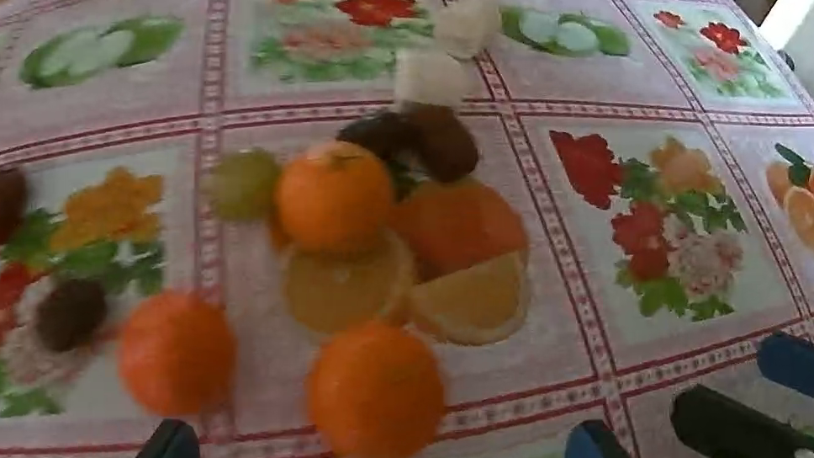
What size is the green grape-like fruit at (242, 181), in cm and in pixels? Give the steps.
True span ≈ 2.3 cm
Endpoints: (242, 151), (242, 222)
Span in the image = 222 − 151 = 71 px
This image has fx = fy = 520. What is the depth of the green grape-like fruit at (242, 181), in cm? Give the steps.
Distance = focal length × true span ÷ span in the image = 520 × 2.3 ÷ 71 = 16.8 cm
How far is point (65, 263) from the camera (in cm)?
15.3
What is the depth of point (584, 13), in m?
0.261
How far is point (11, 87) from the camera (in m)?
0.188
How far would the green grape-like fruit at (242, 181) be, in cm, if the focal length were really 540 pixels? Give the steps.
Distance = focal length × true span ÷ span in the image = 540 × 2.3 ÷ 71 = 17.5 cm
